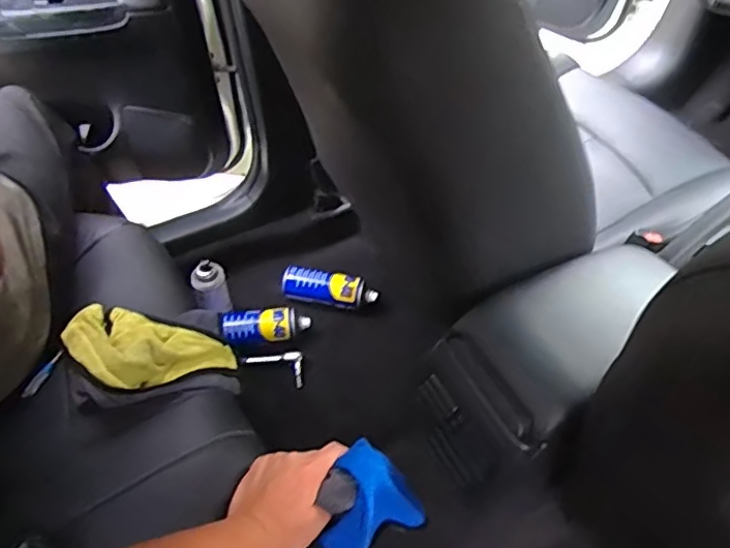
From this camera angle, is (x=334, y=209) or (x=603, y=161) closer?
(x=603, y=161)

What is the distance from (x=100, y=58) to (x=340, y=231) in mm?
568

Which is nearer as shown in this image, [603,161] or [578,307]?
[578,307]

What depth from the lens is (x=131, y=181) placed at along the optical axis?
118.8 cm

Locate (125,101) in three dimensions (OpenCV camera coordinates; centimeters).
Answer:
(-46.0, -33.1, 113.9)

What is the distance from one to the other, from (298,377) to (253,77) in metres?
0.547

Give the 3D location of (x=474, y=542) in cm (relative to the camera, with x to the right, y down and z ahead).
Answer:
(15.7, 38.7, 85.4)

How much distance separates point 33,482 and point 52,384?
131 millimetres

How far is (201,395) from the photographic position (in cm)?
71.5

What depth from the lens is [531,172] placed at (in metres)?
0.627

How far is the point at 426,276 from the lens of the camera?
0.971m

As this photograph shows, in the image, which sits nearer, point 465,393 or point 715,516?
point 715,516

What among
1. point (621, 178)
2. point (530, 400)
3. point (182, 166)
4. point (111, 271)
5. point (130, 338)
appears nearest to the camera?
point (530, 400)

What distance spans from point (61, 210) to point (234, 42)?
0.438 m

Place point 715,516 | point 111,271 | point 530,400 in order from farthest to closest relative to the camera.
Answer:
1. point 111,271
2. point 530,400
3. point 715,516

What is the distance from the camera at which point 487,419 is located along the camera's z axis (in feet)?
2.144

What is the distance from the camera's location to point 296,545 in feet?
1.927

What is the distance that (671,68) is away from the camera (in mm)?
1519

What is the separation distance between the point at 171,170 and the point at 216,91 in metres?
0.212

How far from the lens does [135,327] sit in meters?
0.765

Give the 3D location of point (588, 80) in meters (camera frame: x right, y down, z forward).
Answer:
(0.436, -0.378, 1.156)

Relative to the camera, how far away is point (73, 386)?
730 millimetres

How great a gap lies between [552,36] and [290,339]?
1.255 metres
